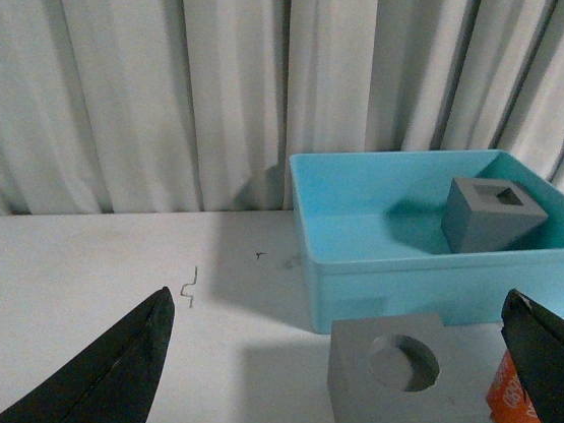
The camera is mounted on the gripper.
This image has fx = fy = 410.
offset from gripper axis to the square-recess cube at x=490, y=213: Right 22.2 cm, down 17.0 cm.
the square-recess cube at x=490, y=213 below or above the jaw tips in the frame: Above.
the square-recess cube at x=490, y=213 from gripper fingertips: 43.0 cm.
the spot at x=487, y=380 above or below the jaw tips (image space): Below.
